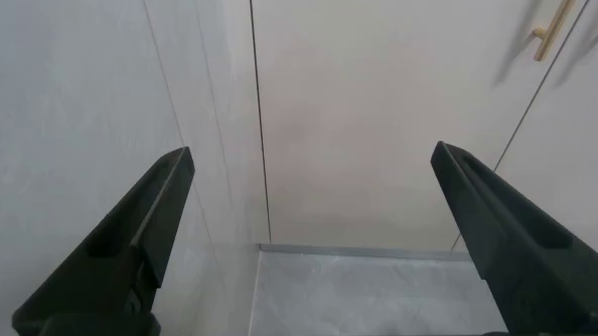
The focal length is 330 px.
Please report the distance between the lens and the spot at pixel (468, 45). Close to 42.5 cm.
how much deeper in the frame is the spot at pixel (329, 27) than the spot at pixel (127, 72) 20.2 cm more distance.
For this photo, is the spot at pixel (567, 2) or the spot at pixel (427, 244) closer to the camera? The spot at pixel (567, 2) is closer to the camera.
